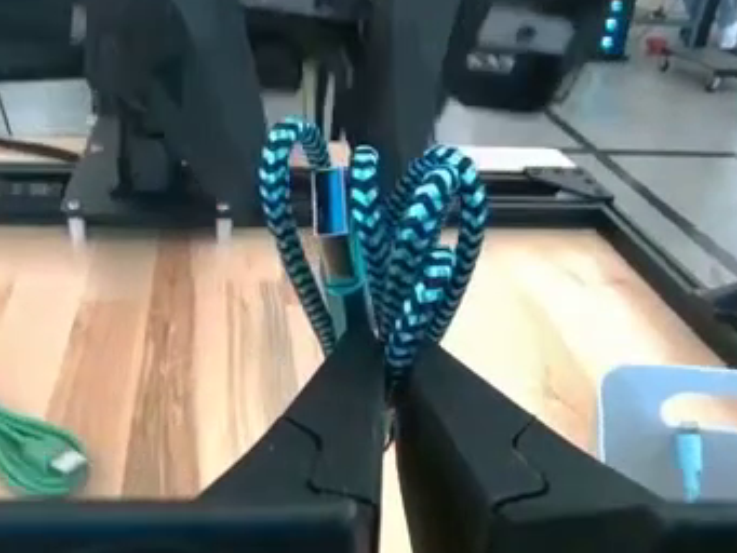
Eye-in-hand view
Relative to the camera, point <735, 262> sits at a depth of 270.1 cm.
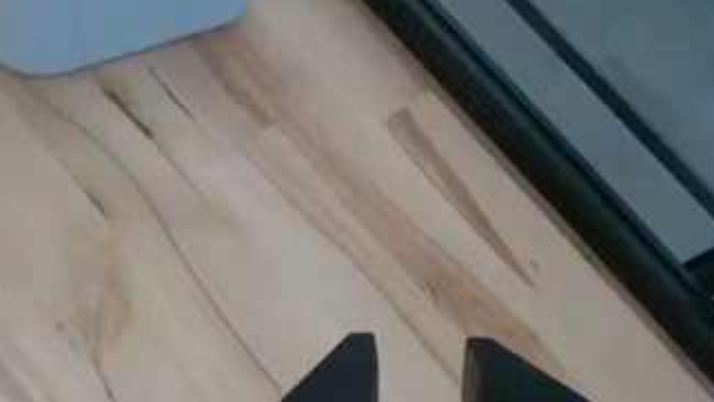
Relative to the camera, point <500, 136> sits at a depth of 36.6 cm.
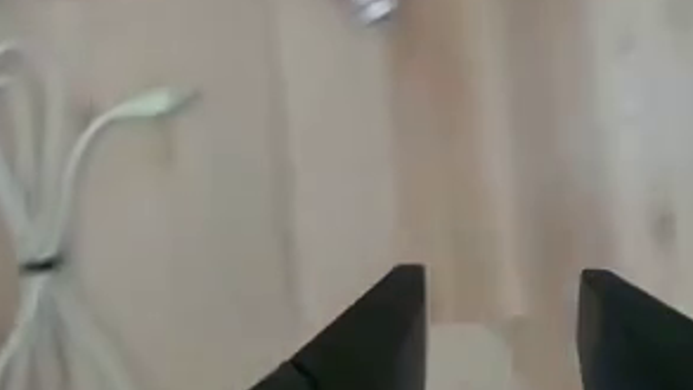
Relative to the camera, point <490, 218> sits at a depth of 30.0 cm.
